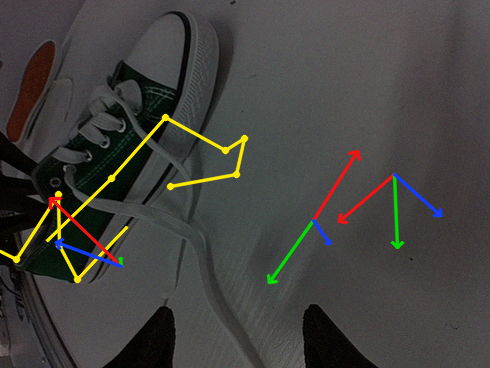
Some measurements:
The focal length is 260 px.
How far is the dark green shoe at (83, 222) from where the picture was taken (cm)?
17.3 cm

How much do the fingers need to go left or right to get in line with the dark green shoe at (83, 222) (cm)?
Left: 11.9 cm

